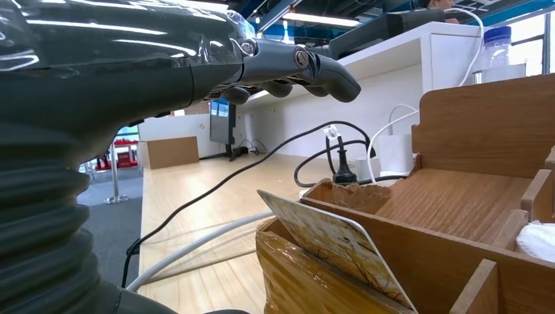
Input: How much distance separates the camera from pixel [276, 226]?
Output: About 14.5 cm.
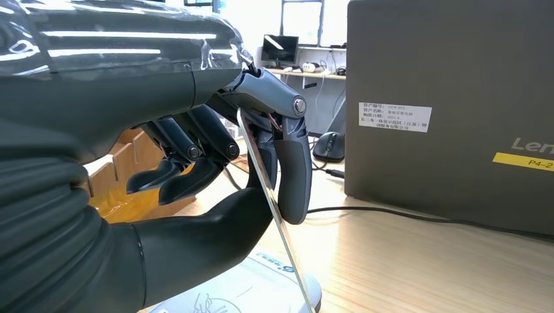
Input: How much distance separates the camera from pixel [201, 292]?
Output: About 16.9 cm.
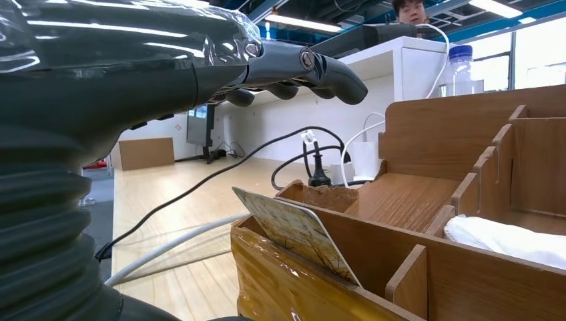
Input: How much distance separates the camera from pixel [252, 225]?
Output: About 15.9 cm.
